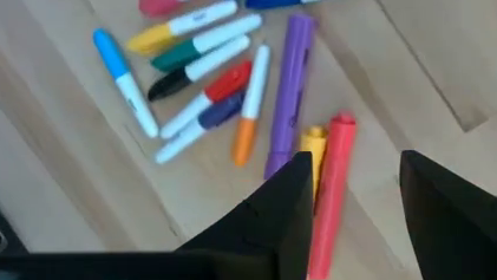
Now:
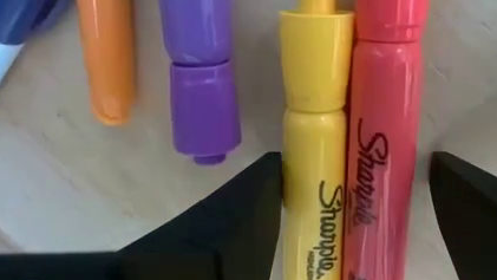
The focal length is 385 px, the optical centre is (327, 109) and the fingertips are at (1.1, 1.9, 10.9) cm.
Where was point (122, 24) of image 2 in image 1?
[252, 131]
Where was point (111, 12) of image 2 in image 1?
[250, 127]
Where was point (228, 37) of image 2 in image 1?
[293, 144]
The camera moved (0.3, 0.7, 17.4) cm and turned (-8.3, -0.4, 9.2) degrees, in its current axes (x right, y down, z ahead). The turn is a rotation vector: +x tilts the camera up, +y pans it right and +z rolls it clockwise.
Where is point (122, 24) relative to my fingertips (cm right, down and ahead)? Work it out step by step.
In image 1: (252, 131)
Lens distortion: small
With the camera's turn undone = (252, 131) rotated by (8.3, 0.4, -9.2) degrees = (255, 87)
Parallax in x = 255 − 122 = 133 px
Pixels from centre = 255 − 327 = -72 px
Depth = (focal length × move right − pixels from centre × move ahead) / parallax = (385 × 0.3 − (-72) × 17.4) / 133 = (115.5 − (-1252.8)) / 133 = 1368.3 / 133 = 10.3 cm
Right of the camera = (x − centre x) × depth / focal length = (122 − 327) × 10.3 / 385 = -5.5 cm
Down from the camera = (y − centre y) × depth / focal length = (24 − 109) × 10.3 / 385 = -2.3 cm
From the fingertips = (right, down, depth) − fingertips = (-5.5, -2.3, 10.3) − (1.1, 1.9, 10.9) = (-6.6, -4.2, -0.6) cm
Between the fingers? no
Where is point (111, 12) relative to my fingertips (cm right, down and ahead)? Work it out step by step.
In image 1: (250, 127)
Lens distortion: small
With the camera's turn undone = (250, 127) rotated by (8.3, 0.4, -9.2) degrees = (252, 83)
Parallax in x = 252 − 111 = 141 px
Pixels from centre = 252 − 327 = -75 px
Depth = (focal length × move right − pixels from centre × move ahead) / parallax = (385 × 0.3 − (-75) × 17.4) / 141 = (115.5 − (-1305)) / 141 = 1420.5 / 141 = 10.1 cm
Right of the camera = (x − centre x) × depth / focal length = (111 − 327) × 10.1 / 385 = -5.7 cm
Down from the camera = (y − centre y) × depth / focal length = (12 − 109) × 10.1 / 385 = -2.5 cm
From the fingertips = (right, down, depth) − fingertips = (-5.7, -2.5, 10.1) − (1.1, 1.9, 10.9) = (-6.8, -4.4, -0.8) cm
Between the fingers? no
